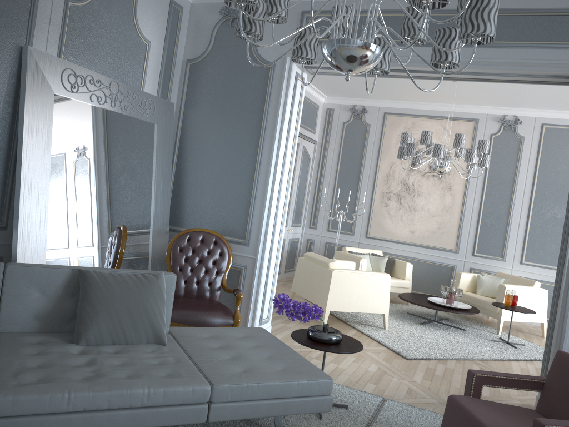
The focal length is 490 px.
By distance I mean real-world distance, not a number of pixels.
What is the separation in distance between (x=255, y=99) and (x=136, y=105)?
2.95 feet

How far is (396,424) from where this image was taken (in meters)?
2.72

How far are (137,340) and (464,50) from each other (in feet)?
8.91

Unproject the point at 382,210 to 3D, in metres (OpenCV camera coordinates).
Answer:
(1.42, 0.09, 7.11)

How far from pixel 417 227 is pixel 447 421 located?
4820 mm

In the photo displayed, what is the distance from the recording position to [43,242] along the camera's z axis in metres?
2.89

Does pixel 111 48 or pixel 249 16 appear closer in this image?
pixel 249 16

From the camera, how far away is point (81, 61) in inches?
125

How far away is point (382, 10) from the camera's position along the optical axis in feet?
11.6

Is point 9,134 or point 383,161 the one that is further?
point 383,161

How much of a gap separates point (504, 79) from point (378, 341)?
2.40 meters

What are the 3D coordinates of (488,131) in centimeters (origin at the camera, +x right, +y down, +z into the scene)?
(273, -98, 661)

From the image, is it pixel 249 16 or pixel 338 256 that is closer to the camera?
pixel 249 16

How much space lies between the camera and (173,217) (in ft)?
13.6

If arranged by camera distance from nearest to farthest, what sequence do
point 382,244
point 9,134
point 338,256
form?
point 9,134 < point 338,256 < point 382,244

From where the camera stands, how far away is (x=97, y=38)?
327 cm

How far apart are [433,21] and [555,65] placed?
6.33 feet

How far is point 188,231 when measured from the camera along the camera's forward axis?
3.74m

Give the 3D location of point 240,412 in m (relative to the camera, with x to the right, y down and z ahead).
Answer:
(-0.18, 0.86, 2.05)

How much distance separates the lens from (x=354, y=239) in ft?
23.8

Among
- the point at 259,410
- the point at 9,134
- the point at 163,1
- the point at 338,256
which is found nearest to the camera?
the point at 259,410

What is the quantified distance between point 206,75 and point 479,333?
3871mm

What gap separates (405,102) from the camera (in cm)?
697
